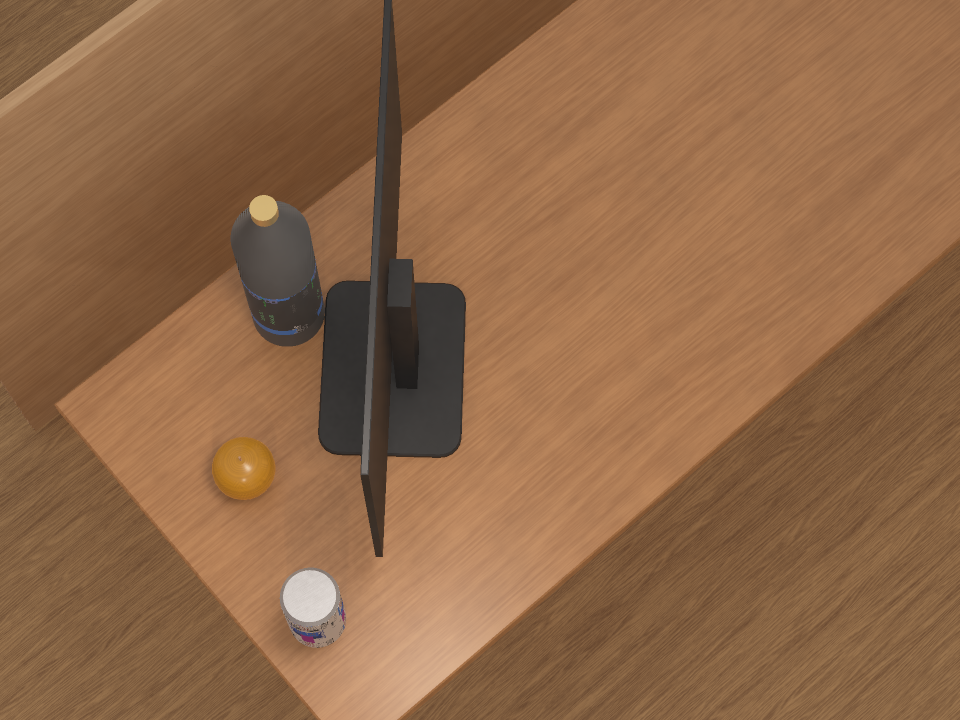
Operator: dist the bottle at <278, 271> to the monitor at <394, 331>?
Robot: 14 centimetres
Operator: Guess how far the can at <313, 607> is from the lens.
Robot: 219 centimetres
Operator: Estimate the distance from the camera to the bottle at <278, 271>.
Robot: 220 centimetres
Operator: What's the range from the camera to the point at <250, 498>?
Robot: 232 centimetres
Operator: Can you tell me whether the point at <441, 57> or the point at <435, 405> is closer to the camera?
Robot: the point at <435, 405>
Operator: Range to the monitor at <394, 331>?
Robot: 221 centimetres
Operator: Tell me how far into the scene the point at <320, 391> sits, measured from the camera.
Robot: 239 centimetres
